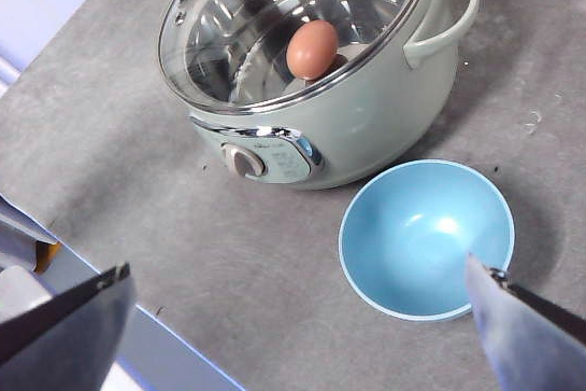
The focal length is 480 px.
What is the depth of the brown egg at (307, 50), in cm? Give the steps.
True span ≈ 4.4 cm
Edges: (287, 50), (336, 50)
Span in pixels = 336 − 287 = 49 px
Depth = focal length × true span ÷ span in pixels = 480 × 4.4 ÷ 49 = 43.1 cm
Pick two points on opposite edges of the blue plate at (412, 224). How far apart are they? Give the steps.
True span ≈ 11.7 cm
Edges: (368, 302), (481, 176)
Span in pixels = √((481 − 368)² + (302 − 176)²) = 169 px
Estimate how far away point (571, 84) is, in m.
0.406
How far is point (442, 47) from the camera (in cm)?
33.4
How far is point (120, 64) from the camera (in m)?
0.692
